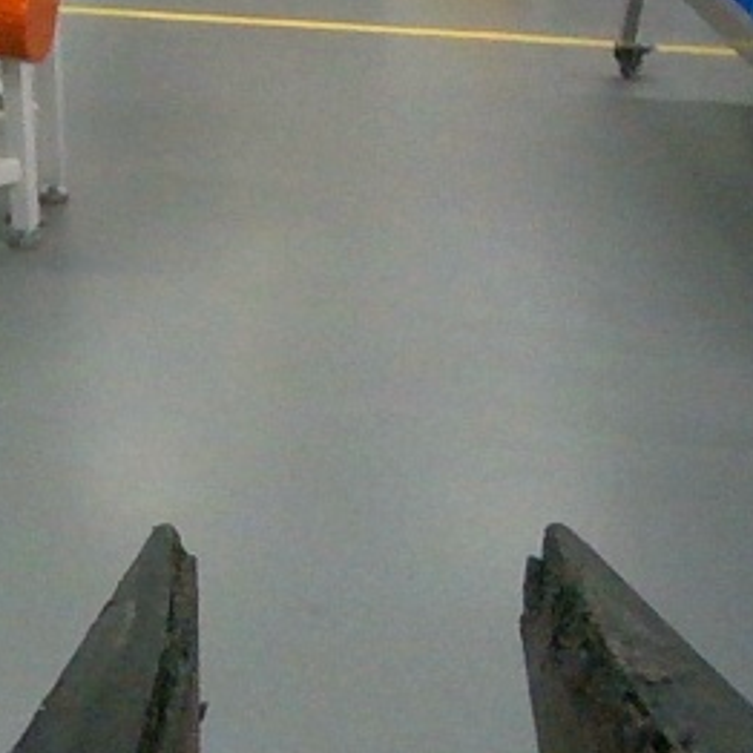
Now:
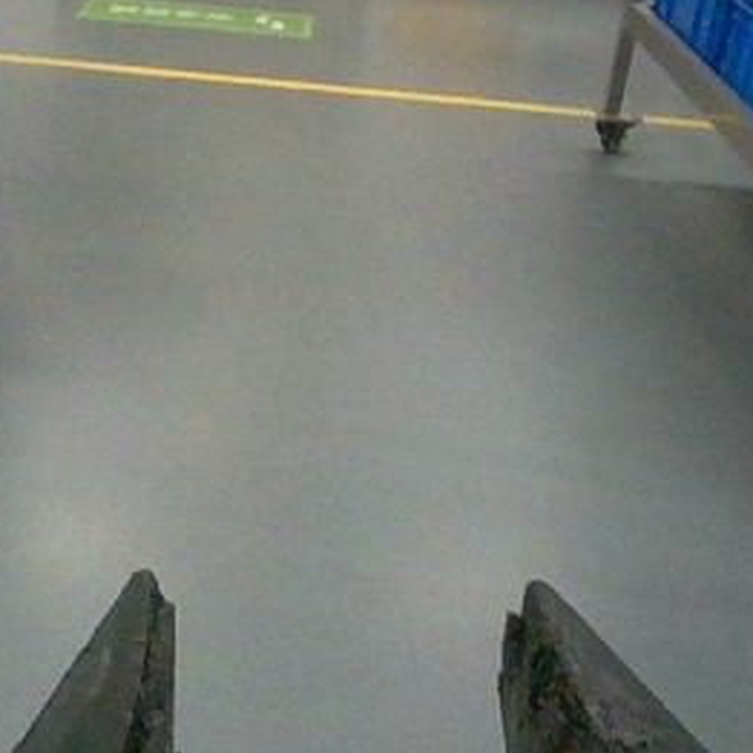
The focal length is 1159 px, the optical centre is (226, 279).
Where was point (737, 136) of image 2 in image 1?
[743, 46]
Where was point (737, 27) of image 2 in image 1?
out of view
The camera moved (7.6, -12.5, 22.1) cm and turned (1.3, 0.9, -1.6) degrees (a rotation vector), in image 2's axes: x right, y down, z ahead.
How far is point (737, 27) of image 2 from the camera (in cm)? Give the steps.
Match in image 1: out of view, so can't triangulate
Depth by eye ≈ 222.9 cm
